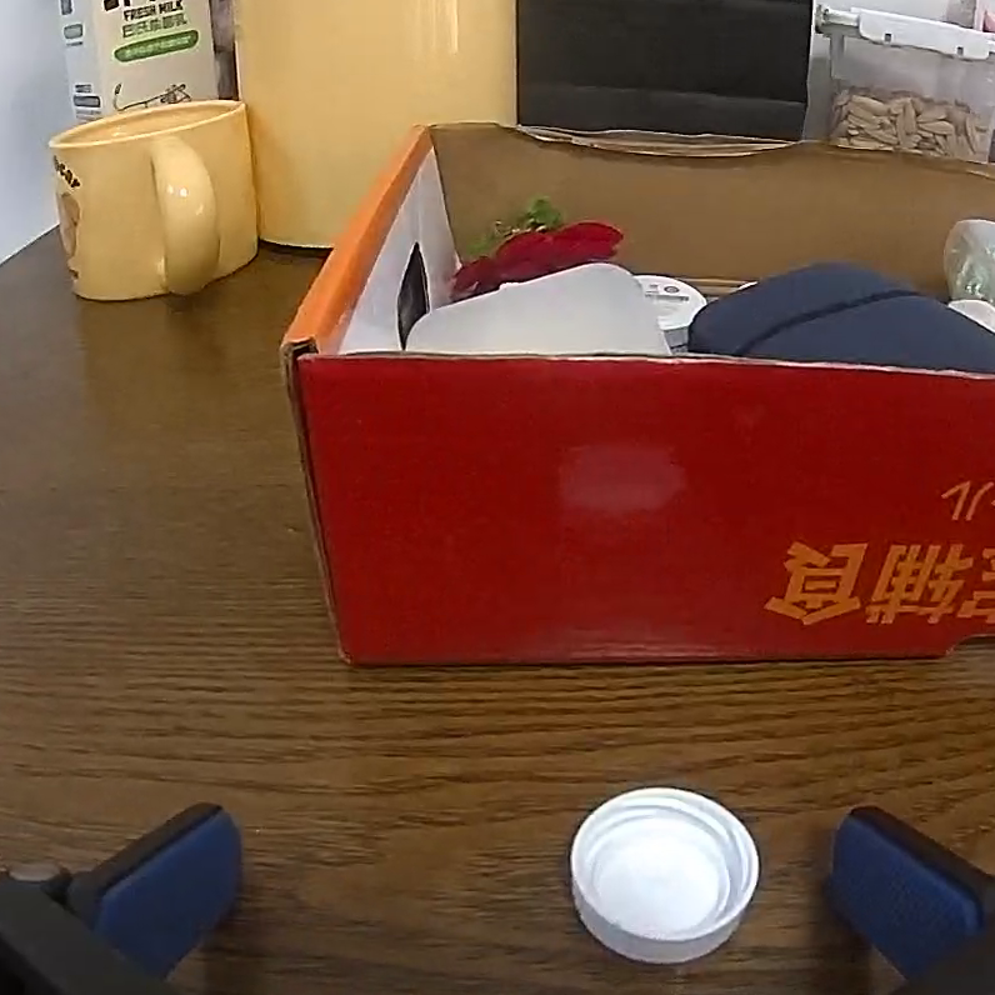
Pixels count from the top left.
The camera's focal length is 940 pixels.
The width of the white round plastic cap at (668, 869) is 1.2 in.
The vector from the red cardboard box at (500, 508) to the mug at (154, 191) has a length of 11.2 in.
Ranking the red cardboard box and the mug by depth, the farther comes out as the mug.
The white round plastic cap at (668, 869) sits 5.7 in from the camera.
